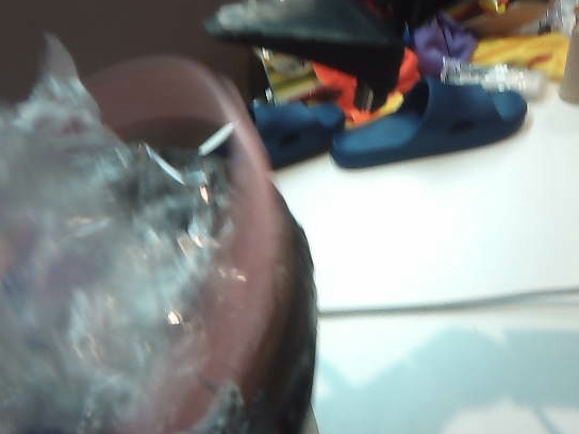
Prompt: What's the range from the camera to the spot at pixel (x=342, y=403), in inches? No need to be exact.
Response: Looking through the camera, the spot at pixel (x=342, y=403) is about 17 in away.

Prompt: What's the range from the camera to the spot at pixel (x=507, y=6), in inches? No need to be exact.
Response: Looking through the camera, the spot at pixel (x=507, y=6) is about 32 in away.

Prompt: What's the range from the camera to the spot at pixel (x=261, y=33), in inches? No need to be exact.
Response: Looking through the camera, the spot at pixel (x=261, y=33) is about 7 in away.

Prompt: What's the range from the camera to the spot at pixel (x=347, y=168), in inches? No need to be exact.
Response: Looking through the camera, the spot at pixel (x=347, y=168) is about 28 in away.

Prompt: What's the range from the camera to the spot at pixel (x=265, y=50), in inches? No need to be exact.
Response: Looking through the camera, the spot at pixel (x=265, y=50) is about 8 in away.

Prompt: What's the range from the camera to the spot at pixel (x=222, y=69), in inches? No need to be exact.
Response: Looking through the camera, the spot at pixel (x=222, y=69) is about 33 in away.

